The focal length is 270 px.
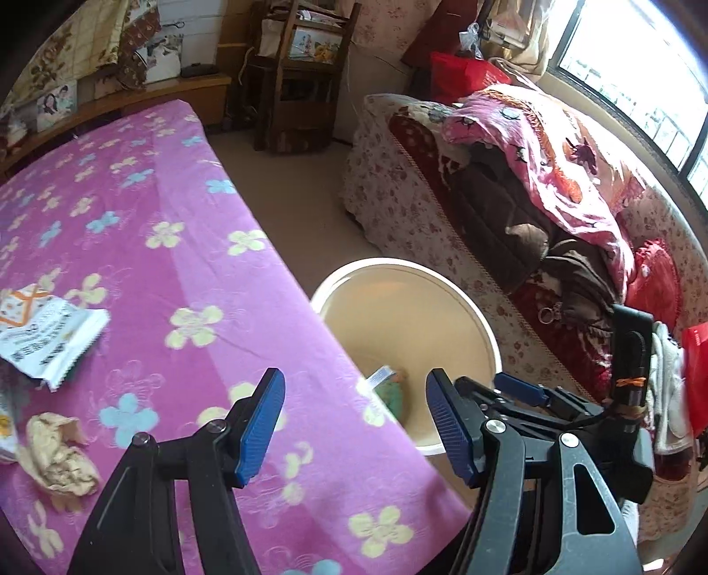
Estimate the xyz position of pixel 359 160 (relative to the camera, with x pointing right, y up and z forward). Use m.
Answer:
(0.020, 0.471, 0.806)

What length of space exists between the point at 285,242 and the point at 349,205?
0.279 metres

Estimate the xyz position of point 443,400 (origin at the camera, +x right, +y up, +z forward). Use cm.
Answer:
(3.4, -3.6, 9.4)

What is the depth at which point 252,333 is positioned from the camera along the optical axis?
0.569 ft

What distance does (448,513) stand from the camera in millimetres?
133

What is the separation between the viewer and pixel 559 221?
445 mm

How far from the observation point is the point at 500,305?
1.810ft

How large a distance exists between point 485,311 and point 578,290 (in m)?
0.238

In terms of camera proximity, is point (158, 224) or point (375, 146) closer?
point (158, 224)

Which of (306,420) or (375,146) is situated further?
(375,146)

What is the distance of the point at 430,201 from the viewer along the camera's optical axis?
0.621m

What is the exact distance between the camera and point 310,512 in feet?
0.387

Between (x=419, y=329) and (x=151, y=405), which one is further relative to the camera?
(x=419, y=329)

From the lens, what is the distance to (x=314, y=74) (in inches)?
38.35

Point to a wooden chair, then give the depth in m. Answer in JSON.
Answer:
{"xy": [301, 74], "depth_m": 0.940}

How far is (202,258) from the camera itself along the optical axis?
19.6cm

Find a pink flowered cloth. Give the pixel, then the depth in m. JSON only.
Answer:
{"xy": [146, 212], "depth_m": 0.206}

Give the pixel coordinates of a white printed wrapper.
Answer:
(48, 340)

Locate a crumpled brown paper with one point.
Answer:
(58, 450)

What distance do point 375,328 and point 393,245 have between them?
42.5 cm

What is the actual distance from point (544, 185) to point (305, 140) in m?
1.145
